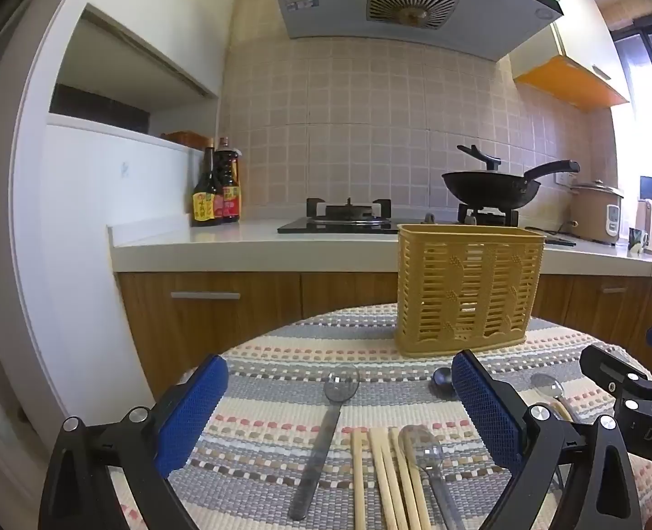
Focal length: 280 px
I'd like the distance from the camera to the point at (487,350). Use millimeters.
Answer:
292mm
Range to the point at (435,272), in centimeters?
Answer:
27cm
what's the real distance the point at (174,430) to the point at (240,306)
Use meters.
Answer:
0.42m
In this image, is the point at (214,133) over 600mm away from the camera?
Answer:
yes
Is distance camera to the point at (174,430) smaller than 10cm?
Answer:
yes
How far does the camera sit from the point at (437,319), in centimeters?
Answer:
29cm
